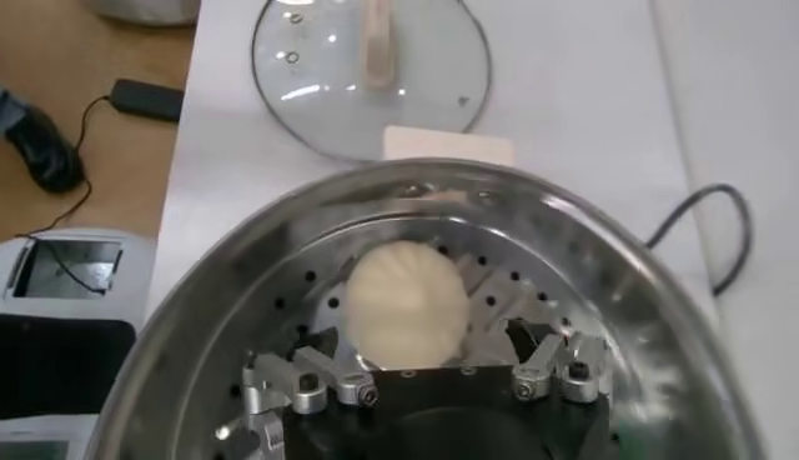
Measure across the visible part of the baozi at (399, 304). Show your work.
Physical span ≈ 7.0 cm
Edges: (344, 303), (469, 307)
Span in pixels = √((469 - 344)² + (307 - 303)²) = 125 px
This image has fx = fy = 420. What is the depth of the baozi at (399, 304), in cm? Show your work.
Depth = focal length × physical span / span in pixels = 420 × 7.0 / 125 = 23.5 cm
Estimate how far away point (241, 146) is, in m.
0.429
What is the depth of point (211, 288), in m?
0.202
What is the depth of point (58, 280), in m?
0.908
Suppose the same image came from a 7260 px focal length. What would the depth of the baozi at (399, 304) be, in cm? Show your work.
Depth = focal length × physical span / span in pixels = 7260 × 7.0 / 125 = 406.6 cm
